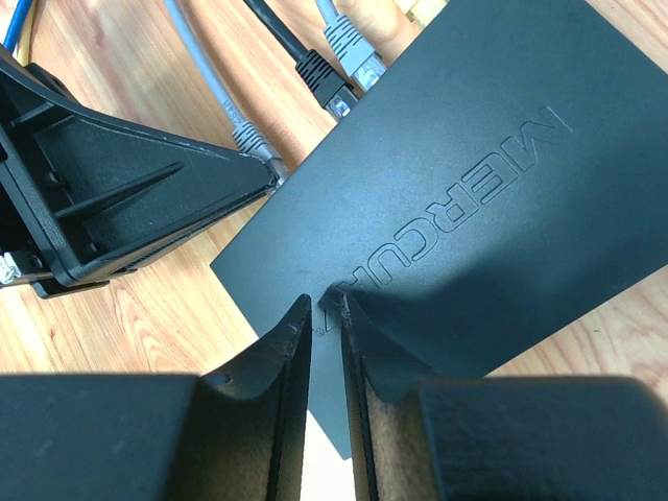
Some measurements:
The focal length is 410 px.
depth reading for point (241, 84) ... 7 inches
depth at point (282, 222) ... 6 inches
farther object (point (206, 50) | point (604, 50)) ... Point (206, 50)
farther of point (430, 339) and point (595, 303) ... Point (430, 339)
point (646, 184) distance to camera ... 4 inches
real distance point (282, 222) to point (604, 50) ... 4 inches
